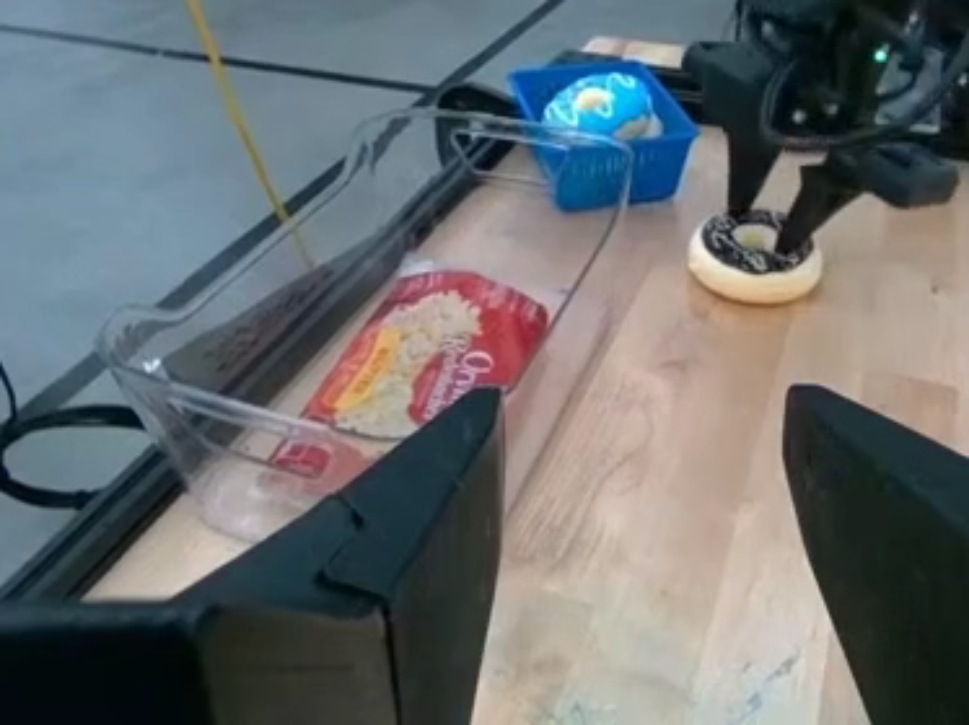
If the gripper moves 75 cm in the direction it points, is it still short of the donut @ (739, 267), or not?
No.
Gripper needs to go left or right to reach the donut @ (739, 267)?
Right.
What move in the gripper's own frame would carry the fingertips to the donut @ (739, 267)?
Right: 9.5 cm, down: 12.0 cm, forward: 38.5 cm.
